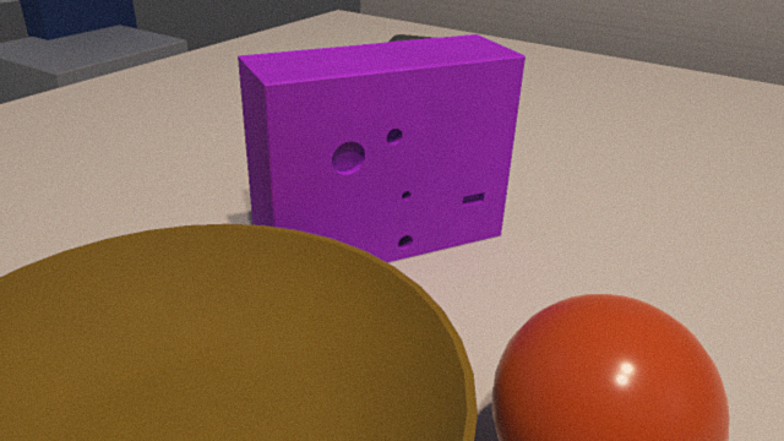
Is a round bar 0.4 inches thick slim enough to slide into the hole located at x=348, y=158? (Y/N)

Y

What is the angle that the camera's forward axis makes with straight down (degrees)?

60 degrees

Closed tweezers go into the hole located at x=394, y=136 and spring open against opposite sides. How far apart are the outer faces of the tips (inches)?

0.3 inches

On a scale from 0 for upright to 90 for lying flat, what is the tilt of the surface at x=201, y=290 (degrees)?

50 degrees

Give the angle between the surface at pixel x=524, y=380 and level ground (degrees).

62 degrees

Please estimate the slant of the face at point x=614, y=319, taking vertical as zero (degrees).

81 degrees

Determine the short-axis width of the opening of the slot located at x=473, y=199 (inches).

0.2 inches

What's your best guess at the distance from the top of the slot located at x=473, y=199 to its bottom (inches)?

0.2 inches

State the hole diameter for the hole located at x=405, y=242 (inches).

0.3 inches

